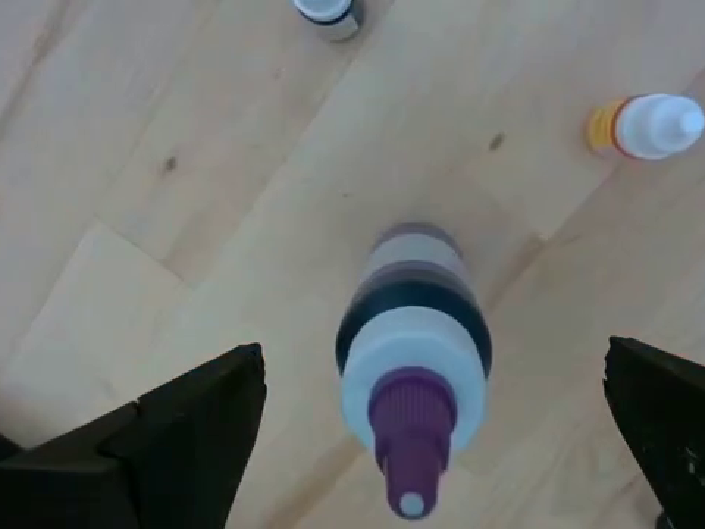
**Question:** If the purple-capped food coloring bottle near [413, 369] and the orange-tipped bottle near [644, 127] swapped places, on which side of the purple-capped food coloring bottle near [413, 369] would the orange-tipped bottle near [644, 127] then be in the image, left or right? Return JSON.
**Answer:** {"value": "left"}

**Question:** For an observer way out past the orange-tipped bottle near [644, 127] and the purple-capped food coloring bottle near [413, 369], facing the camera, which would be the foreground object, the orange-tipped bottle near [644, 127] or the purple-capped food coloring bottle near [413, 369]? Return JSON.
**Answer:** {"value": "the orange-tipped bottle"}

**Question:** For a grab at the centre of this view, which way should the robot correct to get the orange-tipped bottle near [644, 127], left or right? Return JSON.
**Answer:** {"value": "right"}

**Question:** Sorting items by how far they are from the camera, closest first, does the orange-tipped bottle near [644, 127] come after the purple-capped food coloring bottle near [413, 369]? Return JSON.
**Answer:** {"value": "yes"}

